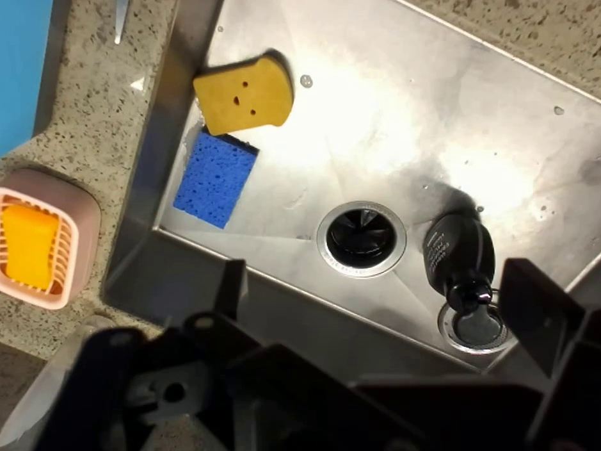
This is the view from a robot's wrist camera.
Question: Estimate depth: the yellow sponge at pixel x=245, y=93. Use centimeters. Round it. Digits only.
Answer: 52

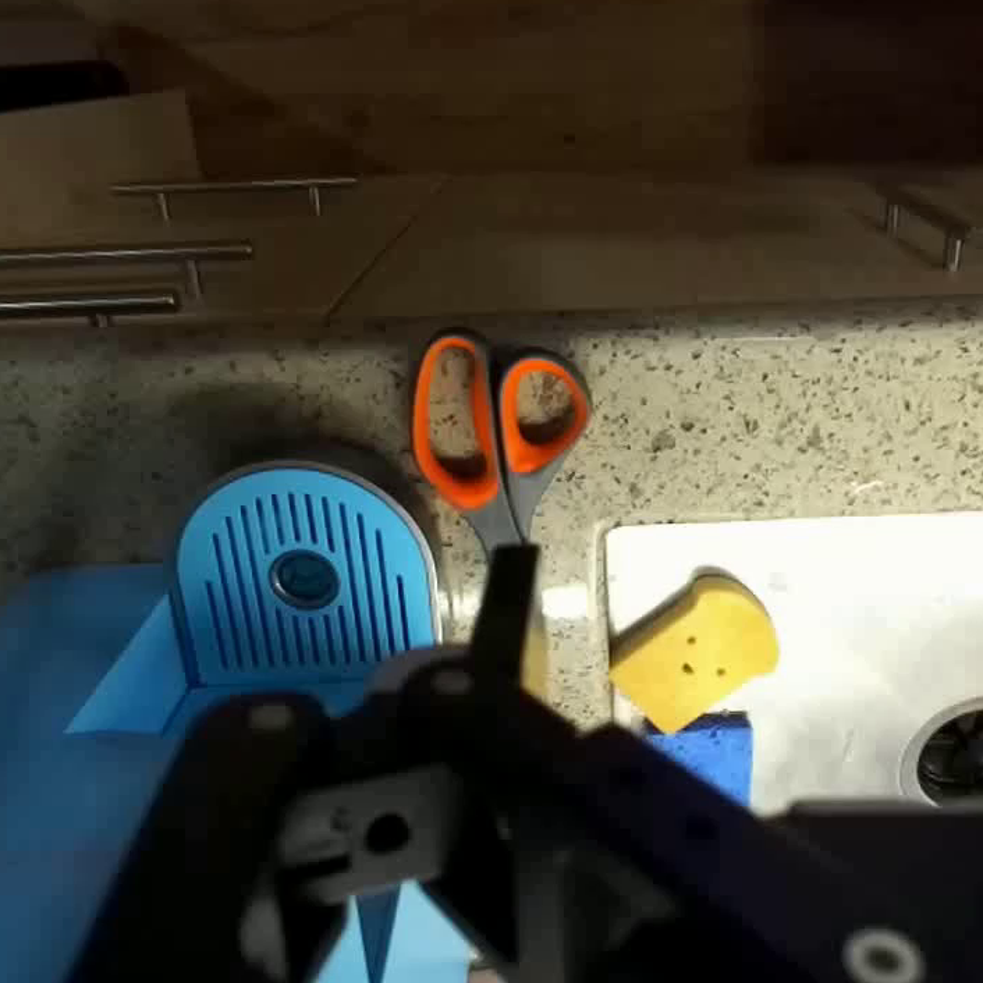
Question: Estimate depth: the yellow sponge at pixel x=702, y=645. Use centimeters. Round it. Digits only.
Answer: 65

